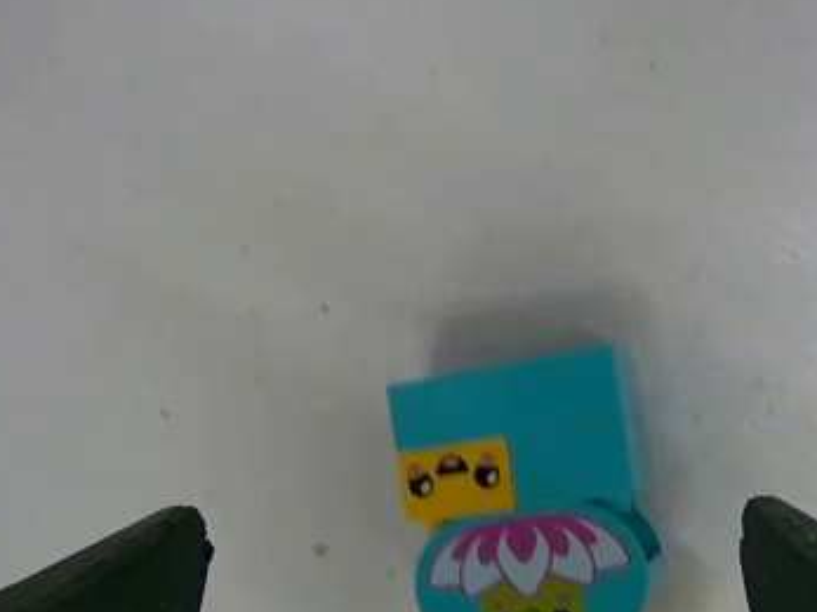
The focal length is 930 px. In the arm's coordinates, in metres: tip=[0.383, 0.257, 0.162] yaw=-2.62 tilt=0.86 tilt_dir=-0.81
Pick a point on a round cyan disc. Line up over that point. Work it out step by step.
Round cyan disc: pixel (523, 580)
Going straight down, the gripper lands at: (582, 460)
Offset right in the picture: about -0.014 m
Offset up in the picture: about -0.031 m
Picture right, in the arm's axes = (cos(yaw), sin(yaw)) = (cos(-2.62), sin(-2.62)) = (-0.867, -0.498)
Picture up, in the arm's axes = (-sin(yaw), cos(yaw)) = (0.498, -0.867)
Move = offset right * picture right + offset up * picture up = -0.014 * (-0.867, -0.498) + (-0.031) * (0.498, -0.867) = (-0.003, 0.034) m
Goal = tip + move = (0.383, 0.257) + (-0.003, 0.034) = (0.380, 0.291) m
Length of the move = sqrt((-0.003)^2 + 0.034^2) = 0.034 m
Lined up before the move (within 0.02 m)? 0.034 >= 0.02, so no
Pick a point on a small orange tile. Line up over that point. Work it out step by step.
Small orange tile: pixel (448, 471)
Going straight down, the gripper lands at: (582, 460)
Offset right in the picture: about -0.036 m
Offset up in the picture: about -0.004 m
Picture right, in the arm's axes = (cos(yaw), sin(yaw)) = (cos(-2.62), sin(-2.62)) = (-0.867, -0.498)
Picture up, in the arm's axes = (-sin(yaw), cos(yaw)) = (0.498, -0.867)
Move = offset right * picture right + offset up * picture up = -0.036 * (-0.867, -0.498) + (-0.004) * (0.498, -0.867) = (0.029, 0.021) m
Goal = tip + move = (0.383, 0.257) + (0.029, 0.021) = (0.412, 0.278) m
Length of the move = sqrt(0.029^2 + 0.021^2) = 0.036 m
Lined up before the move (within 0.02 m)? 0.036 >= 0.02, so no
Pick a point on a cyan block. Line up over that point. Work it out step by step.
Cyan block: pixel (535, 408)
Going straight down, the gripper lands at: (582, 460)
Offset right in the picture: about -0.012 m
Offset up in the picture: about 0.014 m
Picture right, in the arm's axes = (cos(yaw), sin(yaw)) = (cos(-2.62), sin(-2.62)) = (-0.867, -0.498)
Picture up, in the arm's axes = (-sin(yaw), cos(yaw)) = (0.498, -0.867)
Move = offset right * picture right + offset up * picture up = -0.012 * (-0.867, -0.498) + 0.014 * (0.498, -0.867) = (0.017, -0.006) m
Goal = tip + move = (0.383, 0.257) + (0.017, -0.006) = (0.400, 0.251) m
Length of the move = sqrt(0.017^2 + (-0.006)^2) = 0.018 m
Lined up before the move (within 0.02 m)? 0.018 < 0.02, so yes
